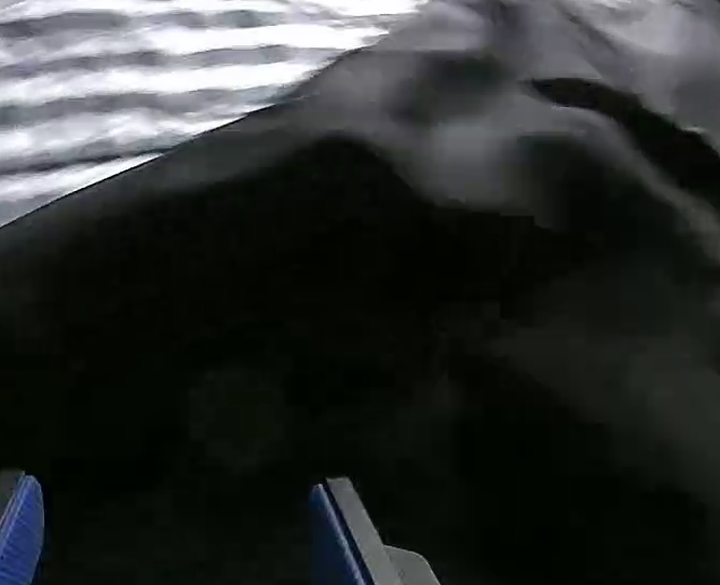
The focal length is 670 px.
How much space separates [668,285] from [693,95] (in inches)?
6.47

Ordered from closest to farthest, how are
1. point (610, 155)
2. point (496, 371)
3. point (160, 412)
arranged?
point (160, 412), point (496, 371), point (610, 155)

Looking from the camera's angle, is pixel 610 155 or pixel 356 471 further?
pixel 610 155

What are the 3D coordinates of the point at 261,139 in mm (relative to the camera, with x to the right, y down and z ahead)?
(-30, -49, 209)

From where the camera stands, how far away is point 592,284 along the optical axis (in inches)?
9.23

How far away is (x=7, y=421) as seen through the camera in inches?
5.85

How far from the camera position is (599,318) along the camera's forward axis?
228 mm

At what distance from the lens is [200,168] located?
197 mm

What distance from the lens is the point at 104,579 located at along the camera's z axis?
142mm

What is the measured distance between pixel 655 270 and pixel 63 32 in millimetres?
244

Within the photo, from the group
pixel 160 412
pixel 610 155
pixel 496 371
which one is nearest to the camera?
pixel 160 412

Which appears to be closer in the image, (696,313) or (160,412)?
(160,412)

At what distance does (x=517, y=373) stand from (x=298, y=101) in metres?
0.119

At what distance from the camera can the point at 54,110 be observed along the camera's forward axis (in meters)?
0.201

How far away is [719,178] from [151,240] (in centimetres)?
26.3

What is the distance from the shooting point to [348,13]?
0.920 ft

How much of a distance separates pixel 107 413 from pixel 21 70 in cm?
13.1

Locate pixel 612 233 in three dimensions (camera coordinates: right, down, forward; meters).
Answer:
(0.100, -0.023, 0.246)

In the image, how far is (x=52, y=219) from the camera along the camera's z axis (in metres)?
0.174

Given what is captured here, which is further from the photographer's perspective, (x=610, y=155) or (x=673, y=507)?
(x=610, y=155)

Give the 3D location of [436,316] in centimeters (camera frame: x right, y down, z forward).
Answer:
(2.4, 0.7, 20.9)

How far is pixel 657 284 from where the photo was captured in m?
0.245
